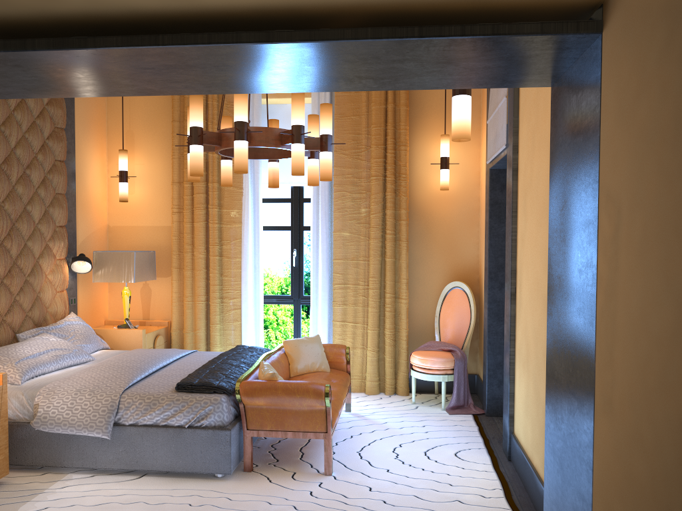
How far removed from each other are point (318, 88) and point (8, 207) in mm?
3382

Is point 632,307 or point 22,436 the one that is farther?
point 22,436

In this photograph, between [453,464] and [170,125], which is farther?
[170,125]

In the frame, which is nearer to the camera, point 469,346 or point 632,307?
point 632,307

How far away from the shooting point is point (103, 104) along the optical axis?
6.20 meters

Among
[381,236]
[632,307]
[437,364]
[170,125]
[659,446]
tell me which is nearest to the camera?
[659,446]

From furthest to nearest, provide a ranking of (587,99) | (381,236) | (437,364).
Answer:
1. (381,236)
2. (437,364)
3. (587,99)

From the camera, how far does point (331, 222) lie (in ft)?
19.7

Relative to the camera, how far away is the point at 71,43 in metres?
1.85

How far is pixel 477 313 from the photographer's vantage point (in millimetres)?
5946

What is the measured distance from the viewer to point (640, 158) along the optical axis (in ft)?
4.65

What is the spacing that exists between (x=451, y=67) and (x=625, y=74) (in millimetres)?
647

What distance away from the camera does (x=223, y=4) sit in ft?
5.66

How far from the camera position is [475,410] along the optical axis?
527cm

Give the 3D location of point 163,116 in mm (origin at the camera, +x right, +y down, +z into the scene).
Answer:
(-1863, -1594, 6197)

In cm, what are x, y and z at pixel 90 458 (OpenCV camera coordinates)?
(-161, 122, 379)

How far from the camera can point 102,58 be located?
1.94m

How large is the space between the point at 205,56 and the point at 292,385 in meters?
2.35

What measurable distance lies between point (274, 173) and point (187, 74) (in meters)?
2.51

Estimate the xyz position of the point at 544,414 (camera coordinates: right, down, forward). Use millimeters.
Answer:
(1117, 804, 3241)

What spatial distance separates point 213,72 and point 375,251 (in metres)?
3.83

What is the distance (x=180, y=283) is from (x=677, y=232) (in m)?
5.40

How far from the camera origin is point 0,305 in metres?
4.49
